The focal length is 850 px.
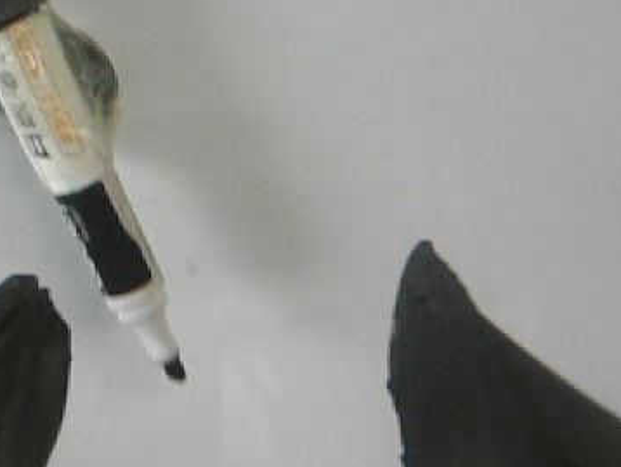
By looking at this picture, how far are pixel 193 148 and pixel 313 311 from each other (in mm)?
61

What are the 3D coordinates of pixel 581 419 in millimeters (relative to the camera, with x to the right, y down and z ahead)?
(25, 17, 86)

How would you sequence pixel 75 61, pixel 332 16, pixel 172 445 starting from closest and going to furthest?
pixel 75 61 < pixel 332 16 < pixel 172 445

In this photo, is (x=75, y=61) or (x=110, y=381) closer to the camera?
(x=75, y=61)

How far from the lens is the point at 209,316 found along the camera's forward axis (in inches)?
9.44

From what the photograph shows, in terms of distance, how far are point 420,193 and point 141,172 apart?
0.252 ft

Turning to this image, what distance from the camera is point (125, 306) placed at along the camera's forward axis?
20.1 cm

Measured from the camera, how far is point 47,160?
0.609 ft

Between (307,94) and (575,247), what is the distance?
0.094 metres

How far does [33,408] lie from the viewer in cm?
11.1

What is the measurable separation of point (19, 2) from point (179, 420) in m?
0.133

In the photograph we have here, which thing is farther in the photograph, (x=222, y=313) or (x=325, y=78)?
(x=222, y=313)

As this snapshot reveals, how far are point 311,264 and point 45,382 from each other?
0.426 feet

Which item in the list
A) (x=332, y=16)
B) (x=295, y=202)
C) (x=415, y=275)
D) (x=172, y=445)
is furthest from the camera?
(x=172, y=445)

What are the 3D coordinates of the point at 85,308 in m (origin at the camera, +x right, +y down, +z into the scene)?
(-0.061, 0.020, 0.231)

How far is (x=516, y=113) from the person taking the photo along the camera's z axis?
0.767 ft

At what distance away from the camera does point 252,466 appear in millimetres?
265

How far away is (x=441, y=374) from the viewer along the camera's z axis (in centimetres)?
10.7

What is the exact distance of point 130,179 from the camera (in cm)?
21.8

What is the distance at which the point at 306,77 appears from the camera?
0.216 m

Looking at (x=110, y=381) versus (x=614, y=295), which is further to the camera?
(x=614, y=295)

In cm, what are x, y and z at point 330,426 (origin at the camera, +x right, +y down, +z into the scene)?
(0.5, 5.7, 26.5)

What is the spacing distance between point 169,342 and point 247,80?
0.068m
